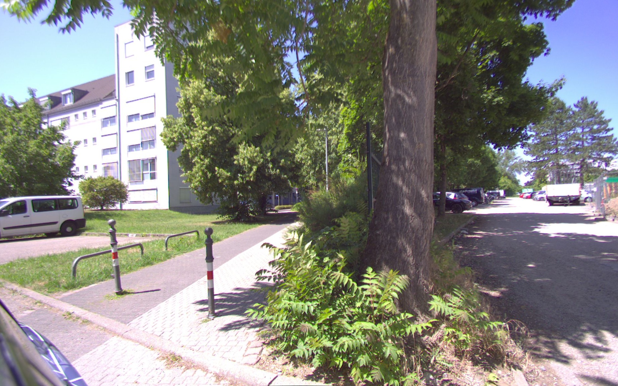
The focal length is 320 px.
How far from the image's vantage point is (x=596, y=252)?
285 inches

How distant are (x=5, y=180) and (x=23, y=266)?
56.4 feet

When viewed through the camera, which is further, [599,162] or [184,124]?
[599,162]

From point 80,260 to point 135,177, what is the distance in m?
29.1

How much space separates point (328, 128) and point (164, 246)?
638cm

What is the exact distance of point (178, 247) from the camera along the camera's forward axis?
29.0ft

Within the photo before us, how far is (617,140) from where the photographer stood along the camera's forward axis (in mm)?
48146

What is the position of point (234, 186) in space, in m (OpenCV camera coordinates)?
(-3.71, -0.31, 17.16)

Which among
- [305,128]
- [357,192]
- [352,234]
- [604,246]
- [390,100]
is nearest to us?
[390,100]

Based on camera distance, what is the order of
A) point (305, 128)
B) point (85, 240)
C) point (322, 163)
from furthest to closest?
point (322, 163) > point (85, 240) > point (305, 128)

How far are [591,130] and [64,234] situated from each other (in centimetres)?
6769

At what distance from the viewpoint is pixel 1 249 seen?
11.3 metres

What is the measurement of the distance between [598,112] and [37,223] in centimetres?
7061

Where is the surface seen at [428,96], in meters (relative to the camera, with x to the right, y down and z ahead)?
(1.09, -0.81, 2.80)

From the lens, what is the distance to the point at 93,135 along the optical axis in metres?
36.7

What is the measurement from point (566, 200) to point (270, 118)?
3439cm

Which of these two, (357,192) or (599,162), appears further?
(599,162)

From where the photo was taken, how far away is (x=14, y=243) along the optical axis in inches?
516

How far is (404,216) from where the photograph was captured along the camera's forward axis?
2.76 metres

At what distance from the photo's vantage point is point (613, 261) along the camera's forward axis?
6.36 meters

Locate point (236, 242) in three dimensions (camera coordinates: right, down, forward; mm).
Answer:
(-2233, 1597, 10527)

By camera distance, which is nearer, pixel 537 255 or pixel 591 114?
pixel 537 255

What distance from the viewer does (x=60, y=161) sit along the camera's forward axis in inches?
799
